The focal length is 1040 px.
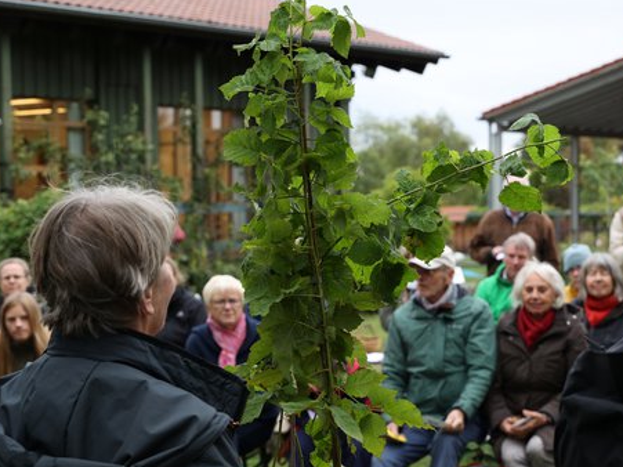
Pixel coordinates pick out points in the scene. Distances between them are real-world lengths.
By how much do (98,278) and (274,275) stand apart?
380mm

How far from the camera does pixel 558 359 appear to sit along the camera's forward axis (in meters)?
6.03

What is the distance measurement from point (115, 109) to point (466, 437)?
12296mm

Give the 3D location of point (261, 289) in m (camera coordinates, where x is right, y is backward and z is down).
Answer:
(-0.11, -2.22, 0.12)

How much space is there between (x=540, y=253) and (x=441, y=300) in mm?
2205

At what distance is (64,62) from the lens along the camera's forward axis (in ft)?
54.3

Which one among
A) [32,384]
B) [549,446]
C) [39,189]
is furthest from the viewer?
[39,189]

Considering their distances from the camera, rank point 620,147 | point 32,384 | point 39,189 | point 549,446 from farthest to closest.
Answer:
point 620,147
point 39,189
point 549,446
point 32,384

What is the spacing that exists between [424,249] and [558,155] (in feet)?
1.17

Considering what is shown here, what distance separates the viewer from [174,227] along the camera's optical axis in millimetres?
2228

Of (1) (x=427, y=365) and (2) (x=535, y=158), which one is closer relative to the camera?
(2) (x=535, y=158)

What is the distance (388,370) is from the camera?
251 inches

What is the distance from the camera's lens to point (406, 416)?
2326mm

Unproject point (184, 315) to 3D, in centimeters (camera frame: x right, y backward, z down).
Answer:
(-88, -722, 57)

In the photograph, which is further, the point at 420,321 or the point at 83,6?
the point at 83,6

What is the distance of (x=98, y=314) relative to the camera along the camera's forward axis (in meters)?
2.07

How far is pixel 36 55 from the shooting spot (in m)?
16.3

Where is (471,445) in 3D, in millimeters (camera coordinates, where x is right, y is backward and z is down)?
(941, -6097, 1245)

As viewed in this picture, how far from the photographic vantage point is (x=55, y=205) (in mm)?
2171

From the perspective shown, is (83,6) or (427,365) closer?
(427,365)

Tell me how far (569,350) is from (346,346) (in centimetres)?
402

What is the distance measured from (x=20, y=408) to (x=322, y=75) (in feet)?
2.93

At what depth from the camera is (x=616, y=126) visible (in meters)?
26.8
